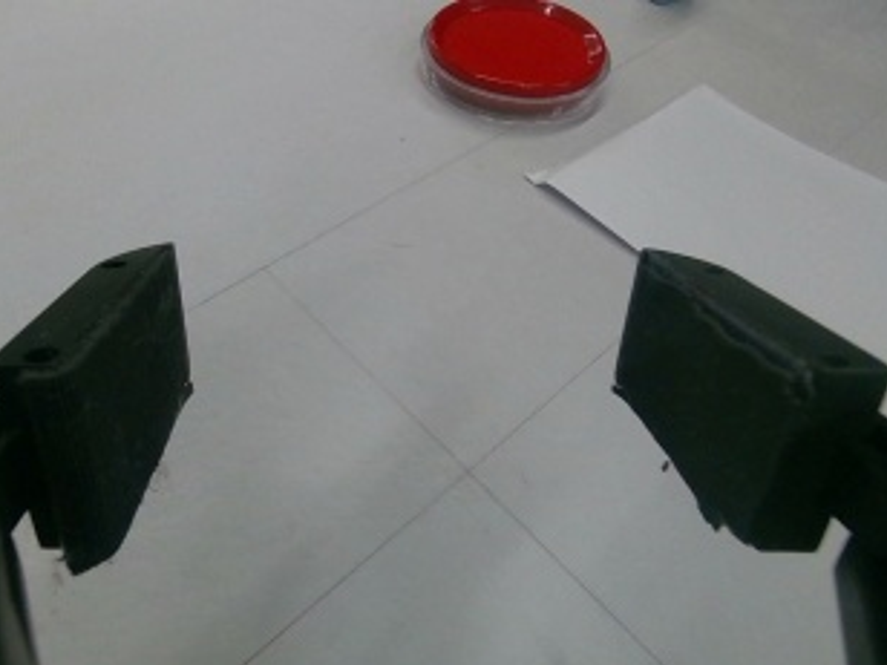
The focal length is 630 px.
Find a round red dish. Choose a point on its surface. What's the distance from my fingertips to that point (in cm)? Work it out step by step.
Where the fingertips would meet: pixel (390, 318), depth ≈ 10.8 cm
Round red dish: pixel (514, 50), depth ≈ 26.2 cm
Ahead = object depth - fingertip depth = 26.2 - 10.8 = 15.4 cm
Right of the fingertips ≈ 5.9 cm
Down from the fingertips ≈ -12.0 cm
Total distance = sqrt(ahead^2 + right^2 + down^2) = sqrt(15.4^2 + 5.9^2 + (-12.0)^2) = 20.4 cm
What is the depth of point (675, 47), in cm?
29.3
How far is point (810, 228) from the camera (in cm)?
22.4
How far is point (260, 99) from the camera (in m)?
0.256
